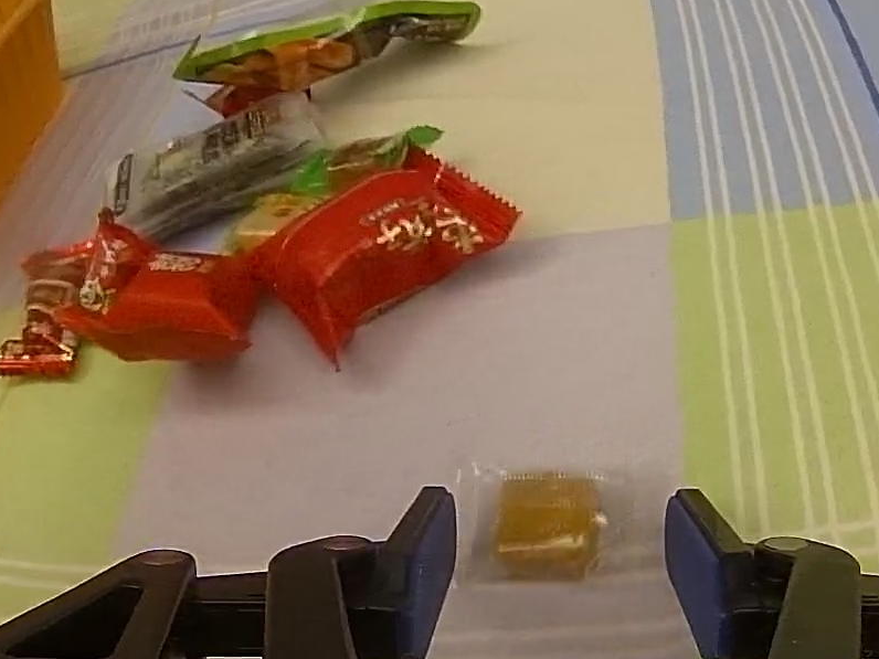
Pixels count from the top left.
Input: If this photo were rotated 180 degrees, which would then sit nearer the bottom edge, the brown sweet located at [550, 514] or the red candy located at [409, 226]?
Output: the red candy
Input: Would a hand coming straight in from the left edge of the frame pass the red candy located at [409, 226]'s horizontal position before reaching the brown sweet's?
Output: yes
Input: If the picture were mirrored vertically, on which side of the brown sweet would the red candy located at [409, 226] show up, right or left?
Output: left
